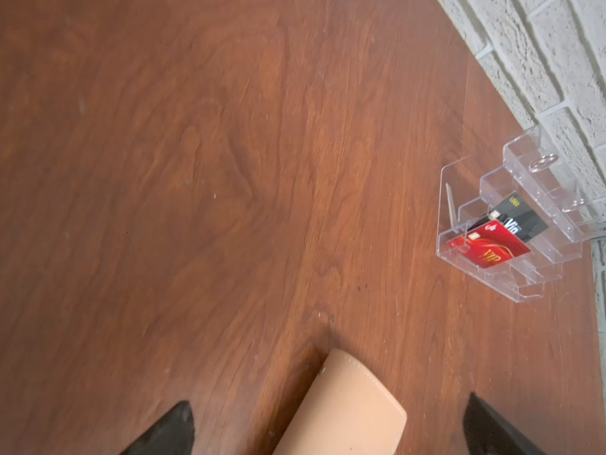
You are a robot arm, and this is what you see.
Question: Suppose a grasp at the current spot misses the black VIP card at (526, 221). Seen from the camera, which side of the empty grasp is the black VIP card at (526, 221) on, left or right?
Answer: Right.

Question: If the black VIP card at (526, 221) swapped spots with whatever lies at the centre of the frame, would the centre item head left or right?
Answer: Right.

